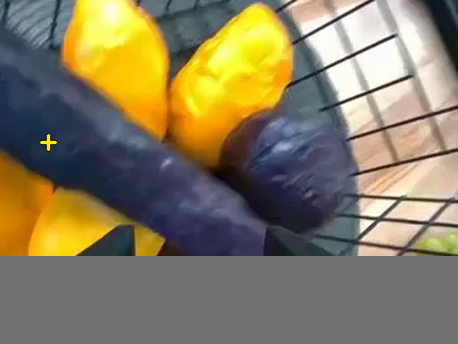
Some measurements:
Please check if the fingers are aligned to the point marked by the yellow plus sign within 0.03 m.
no
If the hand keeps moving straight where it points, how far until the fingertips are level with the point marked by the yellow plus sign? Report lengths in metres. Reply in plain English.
Approx. 0.030 m.
